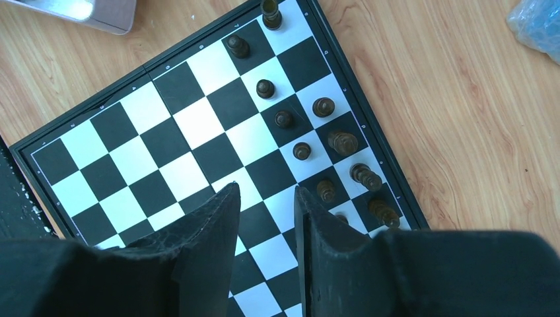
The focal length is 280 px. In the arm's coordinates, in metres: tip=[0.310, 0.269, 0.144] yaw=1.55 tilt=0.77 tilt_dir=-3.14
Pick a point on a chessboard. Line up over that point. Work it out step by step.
Chessboard: at (244, 109)
Spot straight below the gripper: (275, 164)
Error right in the picture ≈ -0.027 m
Error up in the picture ≈ 0.048 m
Picture right, in the arm's axes = (cos(yaw), sin(yaw)) = (cos(1.55), sin(1.55)) = (0.021, 1.000)
Picture up, in the arm's axes = (-sin(yaw), cos(yaw)) = (-1.000, 0.021)
Move = error right · picture right + error up · picture up = -0.027 · (0.021, 1.000) + 0.048 · (-1.000, 0.021) = (-0.049, -0.026) m
Target = tip + move = (0.310, 0.269) + (-0.049, -0.026) = (0.261, 0.243) m
Length of the move = √((-0.049)² + (-0.026)²) = 0.055 m
Already lined up (within 0.02 m)? 0.055 ≥ 0.02, so no
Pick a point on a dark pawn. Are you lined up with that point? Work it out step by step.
Dark pawn: at (364, 176)
Spot straight below the gripper: (275, 164)
Error right in the picture ≈ 0.070 m
Error up in the picture ≈ -0.005 m
Picture right, in the arm's axes = (cos(yaw), sin(yaw)) = (cos(1.55), sin(1.55)) = (0.021, 1.000)
Picture up, in the arm's axes = (-sin(yaw), cos(yaw)) = (-1.000, 0.021)
Move = error right · picture right + error up · picture up = 0.070 · (0.021, 1.000) + (-0.005) · (-1.000, 0.021) = (0.006, 0.070) m
Target = tip + move = (0.310, 0.269) + (0.006, 0.070) = (0.316, 0.339) m
Length of the move = √(0.006² + 0.070²) = 0.070 m
Lined up (within 0.02 m)? 0.070 ≥ 0.02, so no
